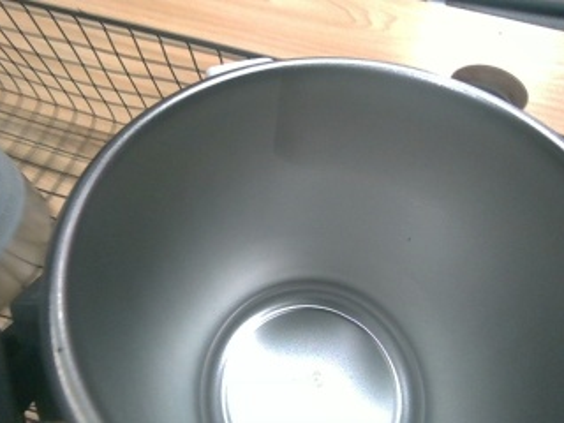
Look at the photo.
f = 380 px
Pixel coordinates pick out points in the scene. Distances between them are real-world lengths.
Operator: Determine the distance from the point at (538, 53) to the point at (291, 46). Roughly is fine.
Robot: 18 cm
Operator: The point at (57, 187) is how far from the camera? Roughly is fine.
Robot: 21 cm
Operator: What's the 3D distance the point at (429, 25) to the point at (335, 309)? Roughly is fine.
Robot: 24 cm
Operator: How far from the camera would you say the point at (538, 53) is? Roughly is fine.
Robot: 27 cm
Operator: Which sits further from the lens, the point at (291, 46) or the point at (0, 187)?
Robot: the point at (291, 46)
Operator: Where along the depth axis is the point at (429, 25), counting from the camera? Roughly is fine.
Robot: 28 cm
Operator: How far away from the viewer does the point at (14, 281) sit? Roughly is fine.
Robot: 17 cm
